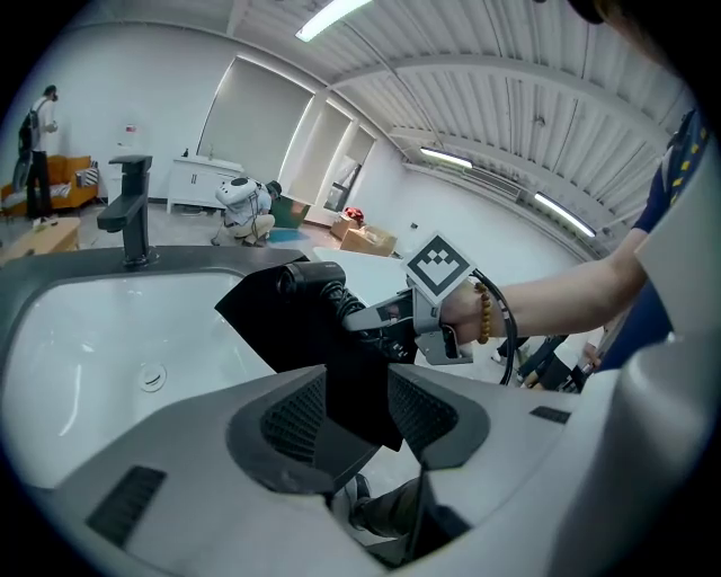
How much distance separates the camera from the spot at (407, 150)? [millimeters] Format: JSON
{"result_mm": 3810}
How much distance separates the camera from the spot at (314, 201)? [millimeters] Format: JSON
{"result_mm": 3675}
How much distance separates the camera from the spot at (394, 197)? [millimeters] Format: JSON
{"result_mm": 4998}
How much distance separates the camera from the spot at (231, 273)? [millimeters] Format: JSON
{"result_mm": 292}
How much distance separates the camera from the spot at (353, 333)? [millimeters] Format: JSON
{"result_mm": 253}
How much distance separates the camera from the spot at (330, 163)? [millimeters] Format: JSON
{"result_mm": 3314}
